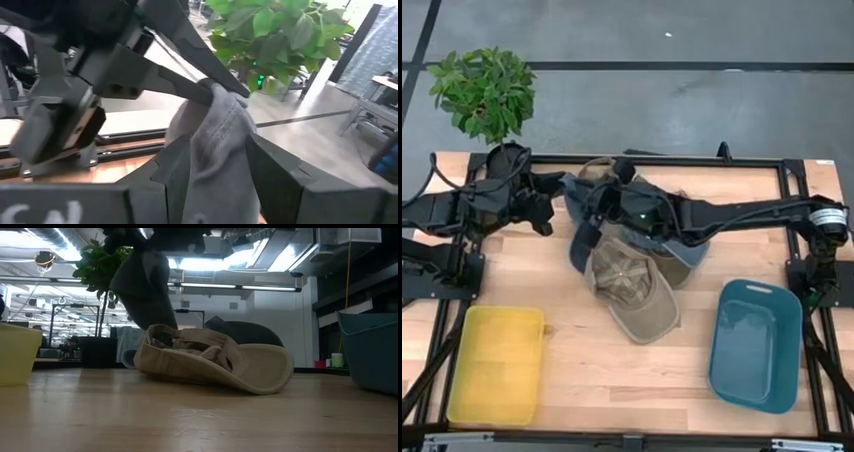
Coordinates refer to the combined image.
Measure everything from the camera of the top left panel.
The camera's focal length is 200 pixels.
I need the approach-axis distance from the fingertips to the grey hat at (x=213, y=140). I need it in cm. 1.1 centimeters
